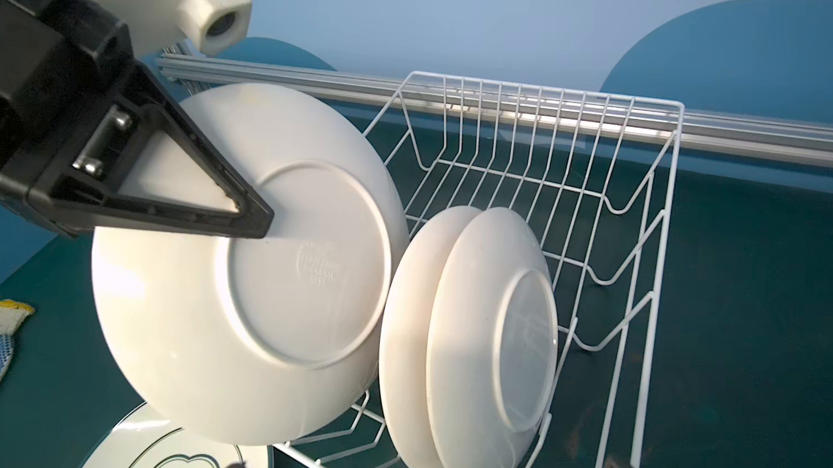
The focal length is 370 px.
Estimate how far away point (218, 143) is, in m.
0.174
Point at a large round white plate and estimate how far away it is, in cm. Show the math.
Position in the image: (251, 318)
Edges: (162, 412), (355, 127)
Apparent size = sqrt((355 - 162)^2 + (412 - 127)^2) = 344 px
Actual size ≈ 17.8 cm
Depth = focal length * actual size / apparent size = 370 * 17.8 / 344 = 19.1 cm
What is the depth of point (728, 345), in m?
0.356
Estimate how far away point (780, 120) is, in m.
0.408
